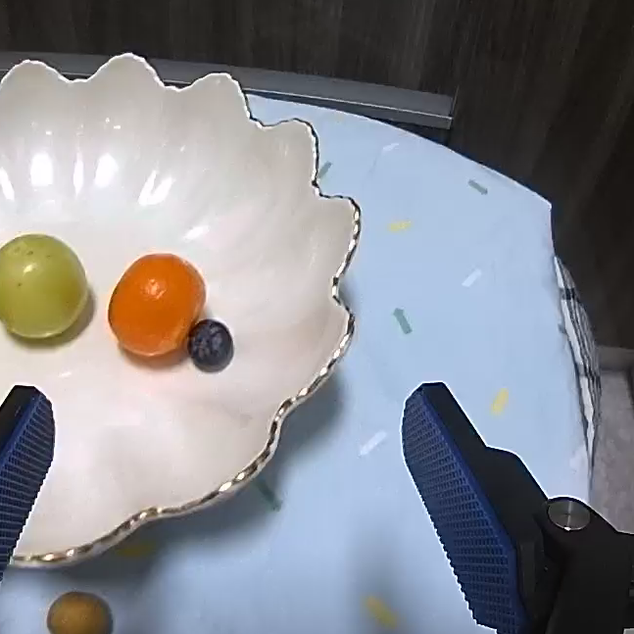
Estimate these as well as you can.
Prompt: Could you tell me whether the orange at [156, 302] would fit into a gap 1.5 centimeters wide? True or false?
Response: false

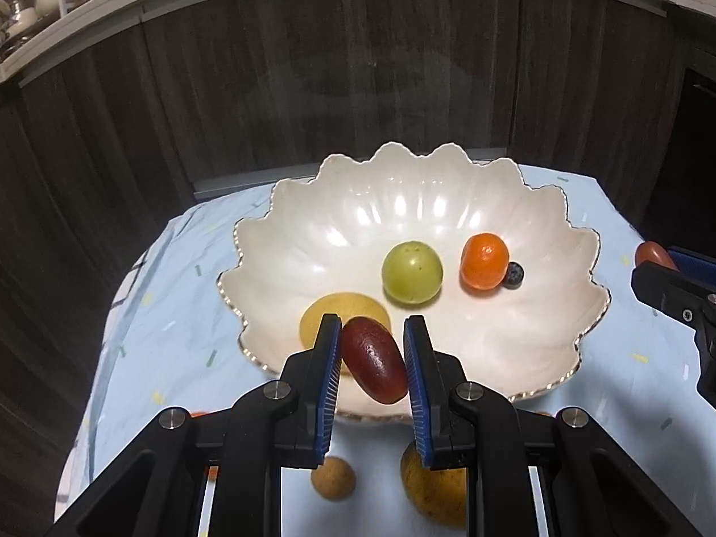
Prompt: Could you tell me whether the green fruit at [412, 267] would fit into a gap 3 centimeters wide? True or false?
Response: false

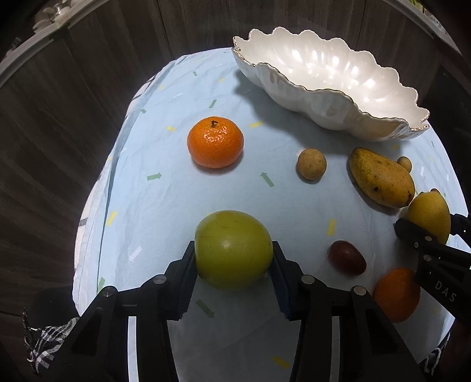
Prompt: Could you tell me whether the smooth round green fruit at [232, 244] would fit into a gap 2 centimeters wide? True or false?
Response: false

